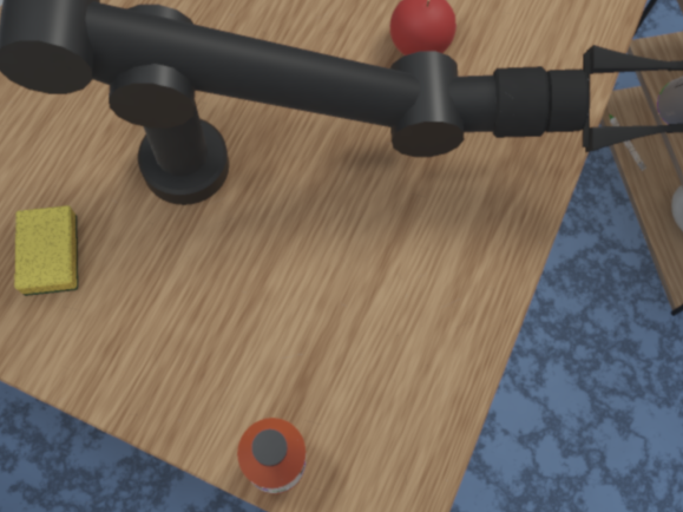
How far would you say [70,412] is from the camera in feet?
2.513

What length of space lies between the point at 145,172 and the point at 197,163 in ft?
0.197

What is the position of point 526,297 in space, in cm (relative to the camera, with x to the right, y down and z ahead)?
(20.3, 4.6, 83.0)

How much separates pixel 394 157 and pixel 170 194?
261mm

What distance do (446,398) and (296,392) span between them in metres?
0.156

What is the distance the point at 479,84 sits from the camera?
76.1cm

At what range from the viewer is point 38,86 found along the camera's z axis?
0.638 metres

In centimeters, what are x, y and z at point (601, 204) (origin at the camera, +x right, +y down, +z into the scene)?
(56.2, -11.1, 164.1)

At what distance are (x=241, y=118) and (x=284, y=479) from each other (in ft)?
1.425

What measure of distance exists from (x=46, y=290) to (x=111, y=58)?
0.289 meters

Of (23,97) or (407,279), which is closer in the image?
(407,279)

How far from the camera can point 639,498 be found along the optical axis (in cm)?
142.6

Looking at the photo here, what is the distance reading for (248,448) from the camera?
65.7 cm

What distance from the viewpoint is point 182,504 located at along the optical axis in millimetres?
1387

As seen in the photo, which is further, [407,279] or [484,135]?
[484,135]

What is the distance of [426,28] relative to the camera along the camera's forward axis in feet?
2.859

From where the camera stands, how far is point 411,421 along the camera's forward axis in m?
0.777

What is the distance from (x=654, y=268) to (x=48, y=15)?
135.4 centimetres

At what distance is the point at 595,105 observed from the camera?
922mm

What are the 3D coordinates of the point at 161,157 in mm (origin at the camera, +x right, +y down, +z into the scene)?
(-190, -104, 795)
